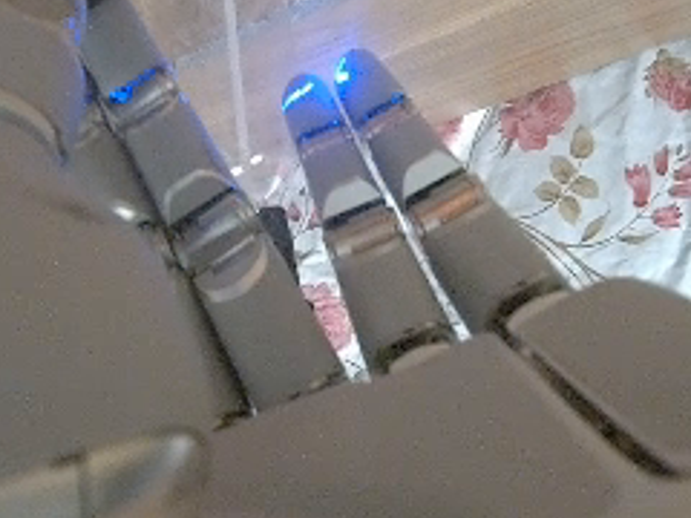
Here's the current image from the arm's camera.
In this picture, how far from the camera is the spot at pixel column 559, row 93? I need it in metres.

That's 0.539 metres.

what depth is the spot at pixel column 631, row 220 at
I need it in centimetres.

The depth is 50.0 centimetres.

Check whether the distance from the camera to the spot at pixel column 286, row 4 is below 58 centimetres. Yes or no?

yes

